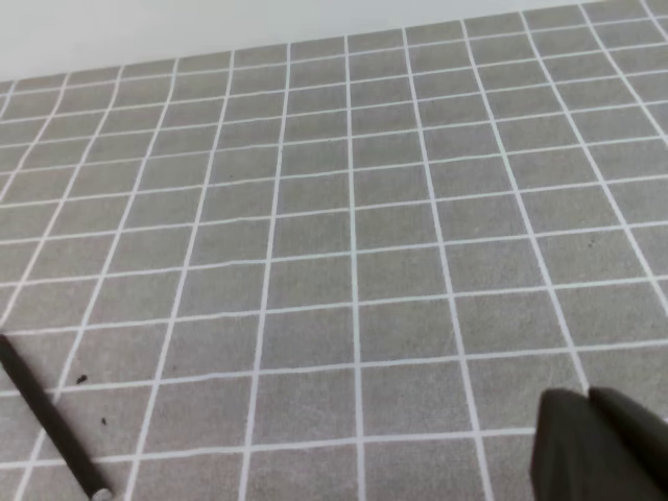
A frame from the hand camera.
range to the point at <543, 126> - 53 centimeters
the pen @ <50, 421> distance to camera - 38 centimeters
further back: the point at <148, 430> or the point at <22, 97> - The point at <22, 97>
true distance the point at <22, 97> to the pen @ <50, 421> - 42 centimeters
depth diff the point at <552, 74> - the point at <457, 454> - 25 centimeters
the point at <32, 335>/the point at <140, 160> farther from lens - The point at <140, 160>
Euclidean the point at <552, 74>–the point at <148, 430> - 46 centimeters
